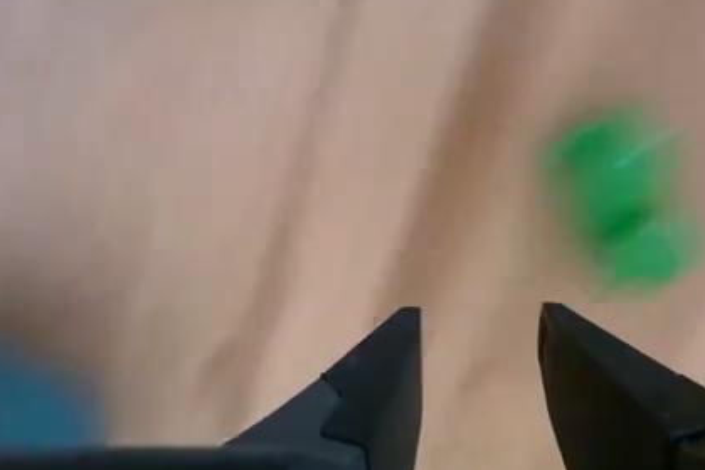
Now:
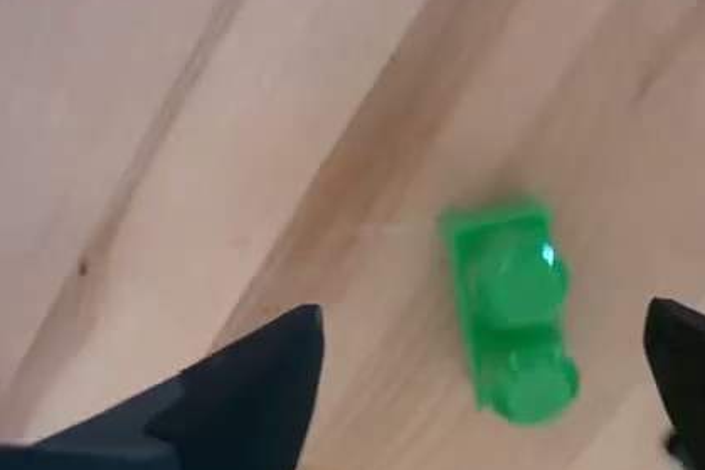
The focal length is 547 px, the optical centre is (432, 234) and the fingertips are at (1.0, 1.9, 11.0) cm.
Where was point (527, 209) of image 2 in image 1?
[610, 118]
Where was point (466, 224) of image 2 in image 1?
[563, 142]
